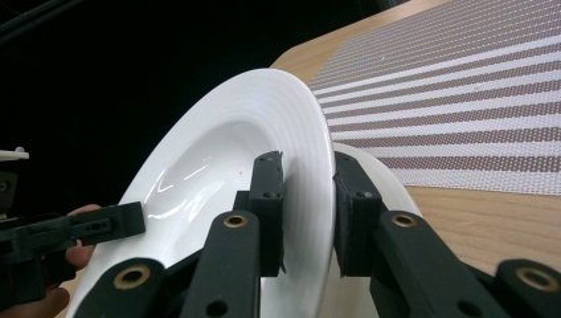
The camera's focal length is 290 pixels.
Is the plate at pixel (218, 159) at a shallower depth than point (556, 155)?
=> no
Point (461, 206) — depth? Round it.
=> 16 centimeters
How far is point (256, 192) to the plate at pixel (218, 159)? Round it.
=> 13 centimeters
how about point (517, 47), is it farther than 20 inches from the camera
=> no
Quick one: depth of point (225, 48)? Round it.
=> 116 centimeters
